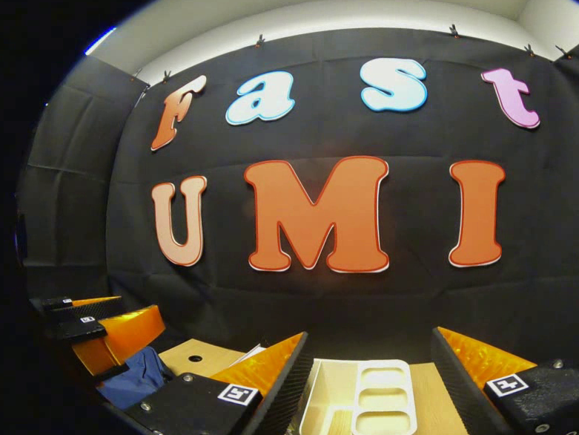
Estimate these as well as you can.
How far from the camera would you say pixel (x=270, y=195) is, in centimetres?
About 55.7 centimetres
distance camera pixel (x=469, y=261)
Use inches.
About 16.0 inches
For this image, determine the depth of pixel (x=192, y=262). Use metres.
About 0.675 metres
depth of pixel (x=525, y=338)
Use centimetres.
About 32.9 centimetres
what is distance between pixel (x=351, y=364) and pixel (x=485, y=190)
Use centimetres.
About 52.5 centimetres
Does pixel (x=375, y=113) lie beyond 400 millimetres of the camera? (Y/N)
Y
